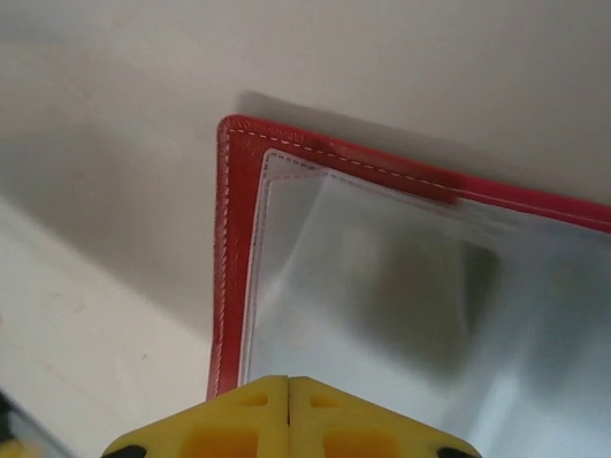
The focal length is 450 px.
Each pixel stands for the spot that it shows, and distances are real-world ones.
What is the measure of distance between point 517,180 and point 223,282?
3.33 inches

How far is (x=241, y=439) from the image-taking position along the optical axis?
0.230 feet

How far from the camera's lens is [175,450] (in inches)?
2.42

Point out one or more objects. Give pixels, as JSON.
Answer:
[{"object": "clear sleeve", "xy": [413, 306]}]

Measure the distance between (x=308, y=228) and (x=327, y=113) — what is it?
0.096 ft

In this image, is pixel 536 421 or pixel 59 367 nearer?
pixel 536 421

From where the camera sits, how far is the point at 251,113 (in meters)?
0.11

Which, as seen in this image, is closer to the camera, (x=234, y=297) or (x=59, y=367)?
(x=234, y=297)

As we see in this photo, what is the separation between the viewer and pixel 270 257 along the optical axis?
12.4cm

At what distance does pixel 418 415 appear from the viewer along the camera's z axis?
4.63 inches

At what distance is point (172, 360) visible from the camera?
164 mm

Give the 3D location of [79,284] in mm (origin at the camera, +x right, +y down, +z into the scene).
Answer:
(-90, 22, 176)

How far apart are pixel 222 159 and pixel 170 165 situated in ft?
0.07

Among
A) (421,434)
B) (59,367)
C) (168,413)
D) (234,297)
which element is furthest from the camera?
(59,367)

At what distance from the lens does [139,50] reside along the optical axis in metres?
0.12

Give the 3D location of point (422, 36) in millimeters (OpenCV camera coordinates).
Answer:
(23, -38, 89)

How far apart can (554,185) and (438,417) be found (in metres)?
0.06

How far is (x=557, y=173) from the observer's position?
87 millimetres
